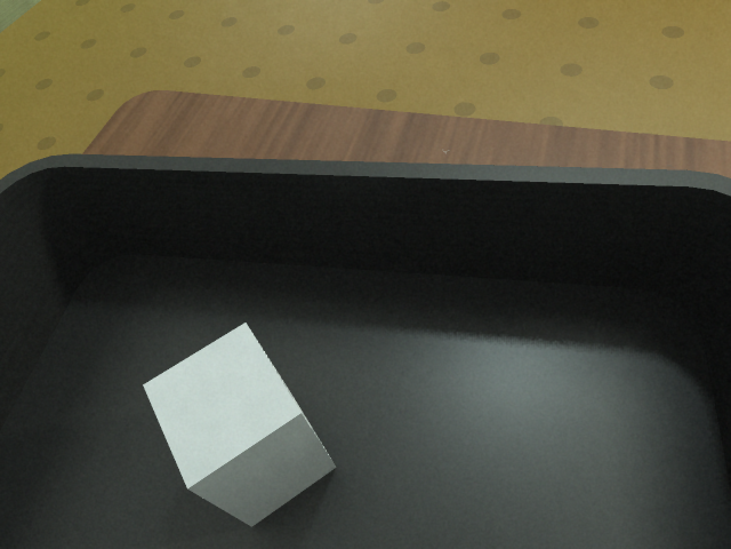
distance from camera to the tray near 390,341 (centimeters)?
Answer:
16.8 cm
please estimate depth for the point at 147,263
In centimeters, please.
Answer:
19.9 cm
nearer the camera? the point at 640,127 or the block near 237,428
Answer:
the block near 237,428
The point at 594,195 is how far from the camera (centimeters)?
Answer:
13.8 cm
